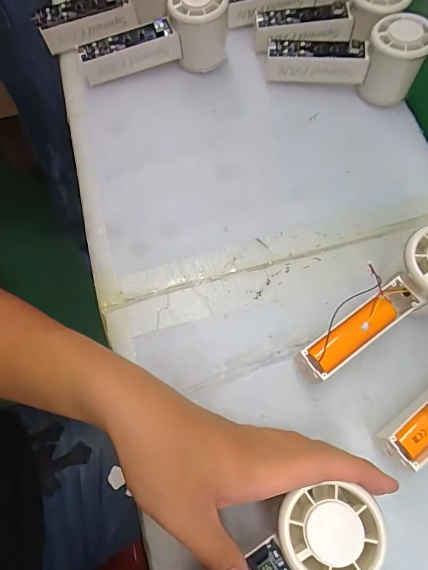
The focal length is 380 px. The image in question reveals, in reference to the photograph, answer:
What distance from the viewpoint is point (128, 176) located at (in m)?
0.35

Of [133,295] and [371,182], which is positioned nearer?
[133,295]

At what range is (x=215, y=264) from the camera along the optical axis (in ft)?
1.07

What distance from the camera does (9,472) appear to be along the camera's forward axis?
37.2 centimetres

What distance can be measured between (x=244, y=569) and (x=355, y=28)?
486 millimetres

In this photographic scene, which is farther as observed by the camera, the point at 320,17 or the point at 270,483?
the point at 320,17

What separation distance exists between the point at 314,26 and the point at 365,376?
0.36 meters

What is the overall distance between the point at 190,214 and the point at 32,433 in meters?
0.31

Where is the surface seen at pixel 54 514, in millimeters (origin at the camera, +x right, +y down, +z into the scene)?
(-167, 241, 383)

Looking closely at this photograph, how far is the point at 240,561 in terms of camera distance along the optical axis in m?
0.20

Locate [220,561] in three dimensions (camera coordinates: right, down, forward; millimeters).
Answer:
(3, 151, 201)

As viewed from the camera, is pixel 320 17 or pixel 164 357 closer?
pixel 164 357

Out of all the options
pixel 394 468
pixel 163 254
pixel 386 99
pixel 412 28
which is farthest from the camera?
pixel 386 99

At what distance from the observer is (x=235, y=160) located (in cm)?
37.7

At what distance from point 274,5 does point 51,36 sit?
24.1 cm

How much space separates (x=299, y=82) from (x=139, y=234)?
0.24 meters

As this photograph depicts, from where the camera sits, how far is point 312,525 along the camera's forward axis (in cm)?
20.4

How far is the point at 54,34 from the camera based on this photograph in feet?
1.28

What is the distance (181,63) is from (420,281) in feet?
1.05

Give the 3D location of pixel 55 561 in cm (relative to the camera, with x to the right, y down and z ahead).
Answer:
(-15.8, 27.7, 36.4)

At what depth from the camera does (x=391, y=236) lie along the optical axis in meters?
0.35

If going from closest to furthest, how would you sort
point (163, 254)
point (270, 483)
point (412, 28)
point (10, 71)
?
point (270, 483), point (163, 254), point (412, 28), point (10, 71)

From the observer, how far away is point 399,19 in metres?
0.37
